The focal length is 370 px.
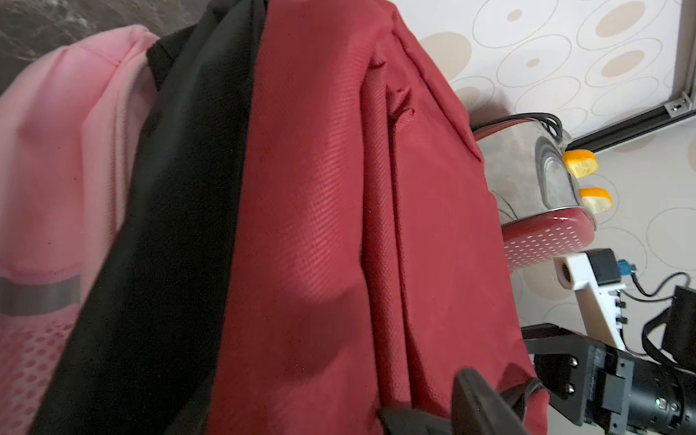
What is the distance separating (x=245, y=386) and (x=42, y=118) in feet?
0.386

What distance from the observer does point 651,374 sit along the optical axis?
345mm

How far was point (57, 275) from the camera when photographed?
0.116 m

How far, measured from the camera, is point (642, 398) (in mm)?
339

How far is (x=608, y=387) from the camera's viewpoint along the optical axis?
0.333 metres

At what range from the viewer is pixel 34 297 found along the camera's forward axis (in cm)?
11.0

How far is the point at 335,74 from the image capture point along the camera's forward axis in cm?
8.6

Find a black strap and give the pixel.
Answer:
(415, 431)

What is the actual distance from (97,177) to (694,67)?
2.643 ft

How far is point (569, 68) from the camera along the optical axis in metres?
0.558

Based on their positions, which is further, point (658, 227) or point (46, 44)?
point (658, 227)

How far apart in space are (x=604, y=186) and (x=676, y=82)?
20.8 cm

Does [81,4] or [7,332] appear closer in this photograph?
[7,332]

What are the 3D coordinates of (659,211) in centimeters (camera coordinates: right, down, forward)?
(57.7, -1.4, 69.7)

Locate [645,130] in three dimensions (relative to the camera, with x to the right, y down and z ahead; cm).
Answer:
(57.1, -16.0, 70.5)

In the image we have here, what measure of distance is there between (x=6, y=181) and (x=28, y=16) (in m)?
0.128

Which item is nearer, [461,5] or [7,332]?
[7,332]

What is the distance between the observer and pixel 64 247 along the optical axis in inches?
4.73
